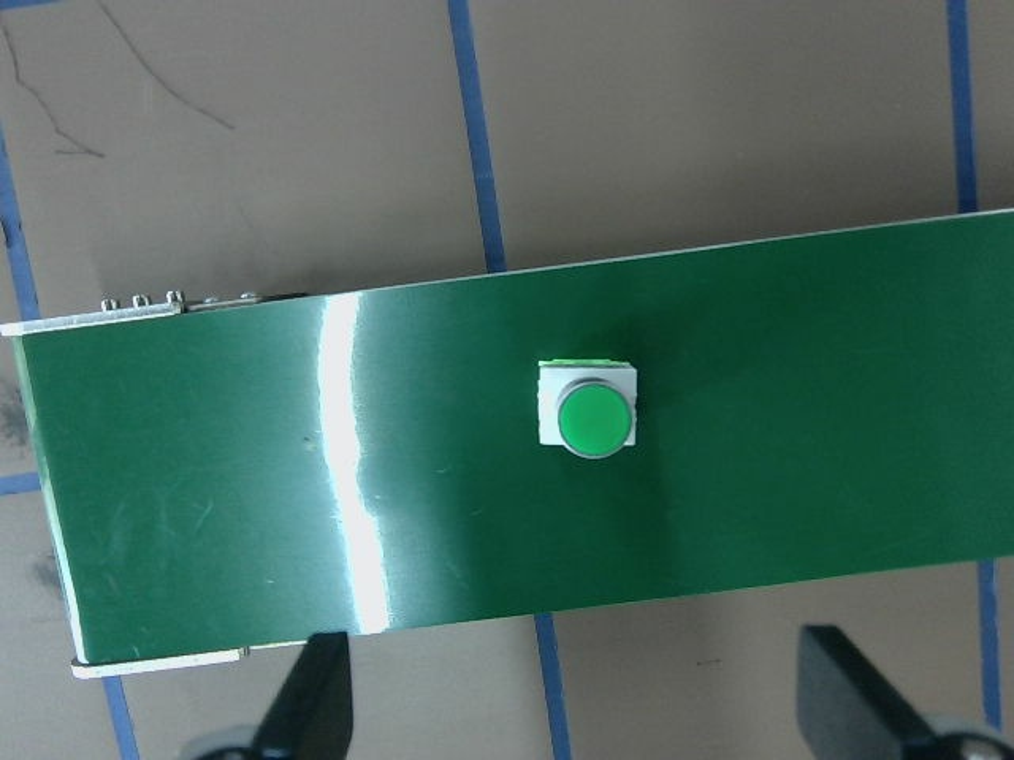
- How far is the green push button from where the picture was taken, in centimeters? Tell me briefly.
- The depth of the green push button is 26.8 cm.
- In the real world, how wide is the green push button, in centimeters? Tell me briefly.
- A grasp on the green push button requires a jaw opening of about 2.6 cm.
